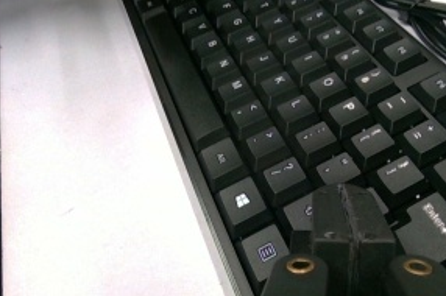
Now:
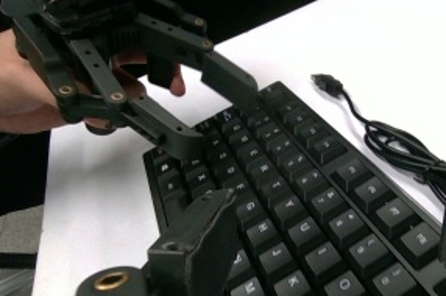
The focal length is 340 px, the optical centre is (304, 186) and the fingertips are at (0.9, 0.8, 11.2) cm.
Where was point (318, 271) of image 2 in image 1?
[305, 73]
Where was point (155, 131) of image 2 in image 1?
out of view
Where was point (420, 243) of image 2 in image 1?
[400, 53]
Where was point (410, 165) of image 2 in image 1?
[397, 2]
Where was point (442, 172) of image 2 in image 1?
[425, 8]
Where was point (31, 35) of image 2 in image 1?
out of view
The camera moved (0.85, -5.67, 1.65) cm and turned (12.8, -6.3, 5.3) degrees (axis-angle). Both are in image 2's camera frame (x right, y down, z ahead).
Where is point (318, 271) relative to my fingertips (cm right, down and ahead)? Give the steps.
Same point in image 1: (305, 73)
Lens distortion: small
Corrected for the turn = (305, 73) rotated by (-12.8, 6.3, -5.3) degrees = (335, 151)
Parallax in y = 151 − 271 = -120 px
Pixels from centre = 151 − 186 = -35 px
Depth = (focal length × move down − pixels from centre × move ahead) / parallax = (340 × (-5.67) − (-35) × 1.65) / (-120) = (-1927.8 − (-57.75)) / (-120) = -1870.05 / (-120) = 15.6 cm
Right of the camera = (x − centre x) × depth / focal length = (318 − 304) × 15.6 / 340 = 0.6 cm
Down from the camera = (y − centre y) × depth / focal length = (271 − 186) × 15.6 / 340 = 3.9 cm
Offset = (right, down, depth) − fingertips = (0.6, 3.9, 15.6) − (0.9, 0.8, 11.2) = (-0.3, 3.1, 4.4) cm
Between the fingers? no
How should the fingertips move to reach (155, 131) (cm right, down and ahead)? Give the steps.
Same point in image 1: out of view, so can't triangulate
Estimated depth ≈ 18.3 cm
Right of the camera = (x − centre x) × depth / focal length = (155 − 304) × 18.3 / 340 = -8.0 cm
Down from the camera = (y − centre y) × depth / focal length = (131 − 186) × 18.3 / 340 = -3.0 cm
Offset = (right, down, depth) − fingertips = (-8.0, -3.0, 18.3) − (0.9, 0.8, 11.2) = (-8.9, -3.8, 7.1) cm
Between the fingers? no
